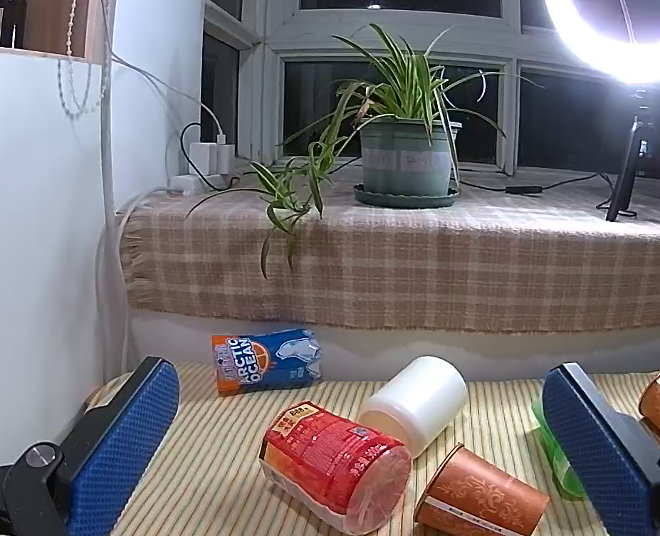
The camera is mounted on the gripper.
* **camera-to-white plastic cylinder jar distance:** 0.361 meters.
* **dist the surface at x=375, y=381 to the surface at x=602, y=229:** 0.335 meters.
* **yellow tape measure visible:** No.
